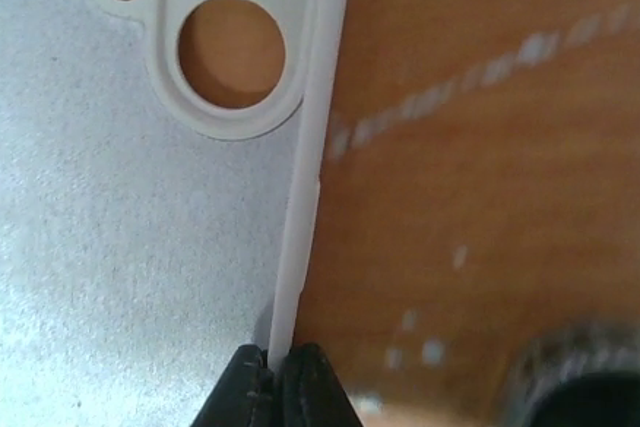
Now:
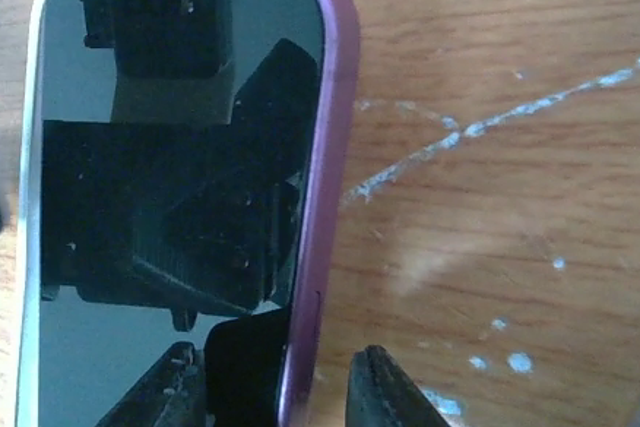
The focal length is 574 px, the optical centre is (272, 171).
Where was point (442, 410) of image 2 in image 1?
[364, 405]
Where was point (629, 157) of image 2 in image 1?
[518, 146]
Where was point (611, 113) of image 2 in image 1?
[498, 104]
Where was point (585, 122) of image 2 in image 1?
[474, 115]
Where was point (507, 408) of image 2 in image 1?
[426, 393]
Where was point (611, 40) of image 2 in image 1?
[492, 29]
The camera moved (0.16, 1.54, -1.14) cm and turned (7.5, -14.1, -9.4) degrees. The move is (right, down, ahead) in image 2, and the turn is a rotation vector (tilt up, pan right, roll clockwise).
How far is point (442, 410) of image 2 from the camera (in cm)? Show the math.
In image 1: (364, 405)
Lens distortion: small
Corrected for the turn = (364, 405) rotated by (-7.5, 14.1, 9.4) degrees = (476, 545)
Parallax in y = 545 - 410 = 135 px
Pixels from centre = 545 - 171 = 374 px
Depth = (focal length · move down - pixels from centre · move ahead) / parallax = (574 · 1.54 - 374 · (-1.14)) / 135 = (883.96 - (-426.36)) / 135 = 1310.32 / 135 = 9.7 cm
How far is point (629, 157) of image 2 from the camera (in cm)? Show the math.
In image 1: (518, 146)
Lens distortion: small
Corrected for the turn = (518, 146) rotated by (-7.5, 14.1, 9.4) degrees = (706, 284)
Parallax in y = 284 - 157 = 127 px
Pixels from centre = 284 - 171 = 113 px
Depth = (focal length · move down - pixels from centre · move ahead) / parallax = (574 · 1.54 - 113 · (-1.14)) / 127 = (883.96 - (-128.82)) / 127 = 1012.78 / 127 = 8.0 cm
